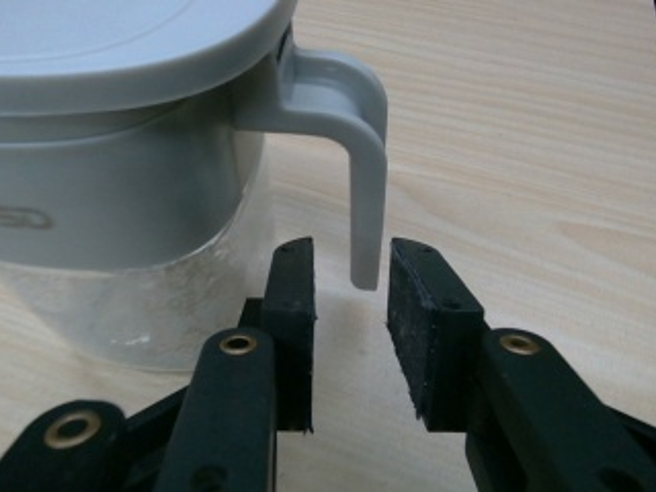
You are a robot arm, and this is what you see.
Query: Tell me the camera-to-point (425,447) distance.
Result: Point (425,447) sits about 14 cm away.
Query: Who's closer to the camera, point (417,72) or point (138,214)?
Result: Point (138,214) is nearer the lens.
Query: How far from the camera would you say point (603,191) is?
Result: Approximately 20 cm.
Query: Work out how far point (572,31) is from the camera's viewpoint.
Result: It's roughly 29 cm from the lens.
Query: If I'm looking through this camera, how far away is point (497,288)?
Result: Somewhere near 17 cm.
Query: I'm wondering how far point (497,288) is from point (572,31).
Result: Looks like 21 cm.
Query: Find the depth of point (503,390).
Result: Approximately 6 cm.
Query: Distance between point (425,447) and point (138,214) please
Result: Roughly 11 cm.
